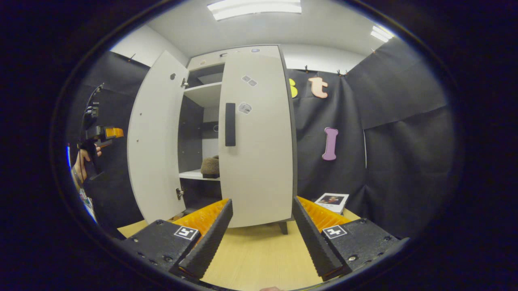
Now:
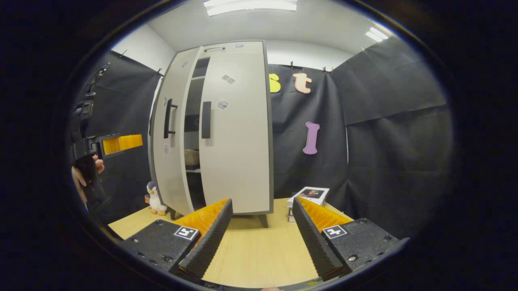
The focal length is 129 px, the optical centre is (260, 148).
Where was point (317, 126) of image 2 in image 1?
[335, 131]
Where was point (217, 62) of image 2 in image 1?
[233, 67]
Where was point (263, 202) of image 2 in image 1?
[284, 210]
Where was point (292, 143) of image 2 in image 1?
[312, 149]
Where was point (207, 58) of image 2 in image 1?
[222, 63]
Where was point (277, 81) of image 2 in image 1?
[294, 86]
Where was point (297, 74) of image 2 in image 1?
[312, 79]
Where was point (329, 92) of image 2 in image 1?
[345, 96]
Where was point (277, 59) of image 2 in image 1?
[292, 64]
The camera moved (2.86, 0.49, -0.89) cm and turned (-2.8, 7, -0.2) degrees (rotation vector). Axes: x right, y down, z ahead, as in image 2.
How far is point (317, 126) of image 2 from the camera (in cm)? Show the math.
Same point in image 1: (335, 131)
Lens distortion: too large to triangulate
Depth by eye ≈ 98.1 cm
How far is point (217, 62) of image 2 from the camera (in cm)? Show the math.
Same point in image 1: (233, 67)
Lens distortion: too large to triangulate
Depth by eye ≈ 44.5 cm
